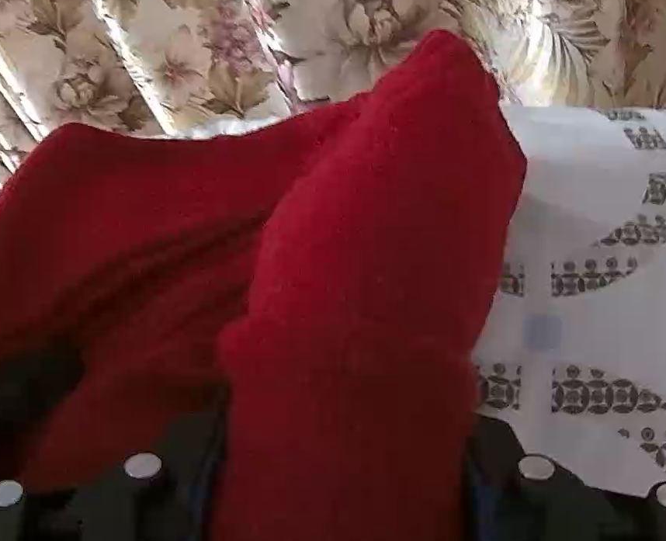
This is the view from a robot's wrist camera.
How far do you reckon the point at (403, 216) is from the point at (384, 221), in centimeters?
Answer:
Around 0.5 cm.
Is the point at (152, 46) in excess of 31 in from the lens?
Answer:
no
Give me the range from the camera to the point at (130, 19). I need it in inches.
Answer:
Depth: 17.7 in.
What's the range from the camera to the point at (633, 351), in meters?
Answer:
0.152 m, roughly.
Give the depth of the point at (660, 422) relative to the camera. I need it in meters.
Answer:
The camera is 0.132 m from the point at (660, 422).
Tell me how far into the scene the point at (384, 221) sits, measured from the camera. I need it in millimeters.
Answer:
About 112 mm from the camera.
